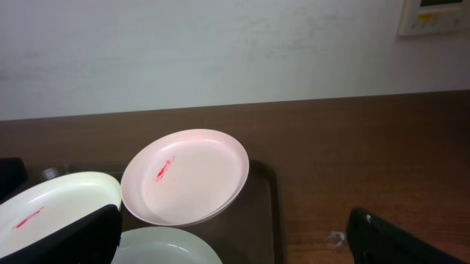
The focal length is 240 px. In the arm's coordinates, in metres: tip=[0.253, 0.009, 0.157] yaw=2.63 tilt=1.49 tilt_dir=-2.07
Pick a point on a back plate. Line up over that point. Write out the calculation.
Back plate: pixel (186, 176)
Where the gripper would land: below the image
Error right in the image ≈ -0.089 m
Error up in the image ≈ 0.224 m
Image right, in the arm's axes = (cos(yaw), sin(yaw)) = (cos(2.63), sin(2.63)) = (-0.872, 0.490)
Image up, in the arm's axes = (-sin(yaw), cos(yaw)) = (-0.490, -0.872)
Move = error right * image right + error up * image up = -0.089 * (-0.872, 0.490) + 0.224 * (-0.490, -0.872) = (-0.032, -0.239) m
Target = tip + move = (0.253, 0.009) + (-0.032, -0.239) = (0.221, -0.230) m
Distance to move = sqrt((-0.032)^2 + (-0.239)^2) = 0.241 m
Lined up already (within 0.02 m)? 0.241 >= 0.02, so no
